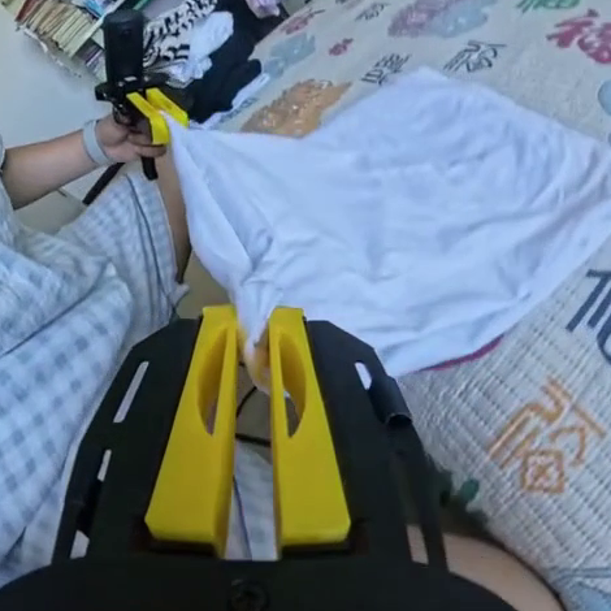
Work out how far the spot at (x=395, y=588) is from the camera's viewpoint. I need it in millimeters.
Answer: 46
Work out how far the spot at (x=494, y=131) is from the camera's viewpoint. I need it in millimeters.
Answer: 282
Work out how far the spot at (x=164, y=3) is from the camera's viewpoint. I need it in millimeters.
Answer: 1740
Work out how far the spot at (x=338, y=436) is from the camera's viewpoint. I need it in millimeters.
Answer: 76
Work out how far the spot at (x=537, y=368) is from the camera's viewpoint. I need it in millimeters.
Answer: 209
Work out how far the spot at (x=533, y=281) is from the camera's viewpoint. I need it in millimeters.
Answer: 225
